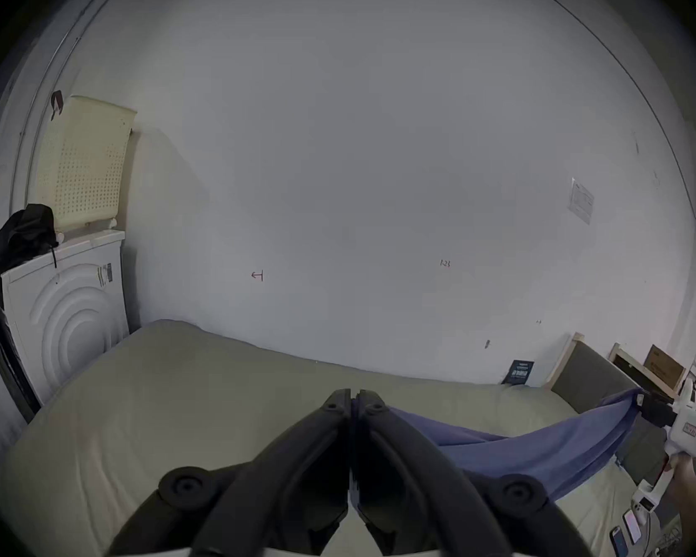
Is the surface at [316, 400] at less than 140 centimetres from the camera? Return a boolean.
true
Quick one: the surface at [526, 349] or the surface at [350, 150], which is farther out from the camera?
the surface at [526, 349]
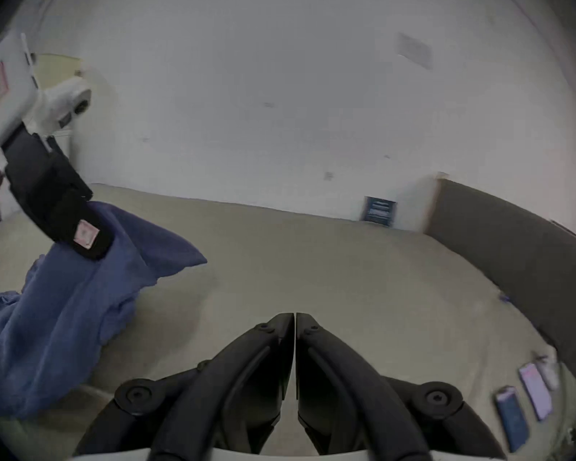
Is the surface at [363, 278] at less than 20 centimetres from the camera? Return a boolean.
false
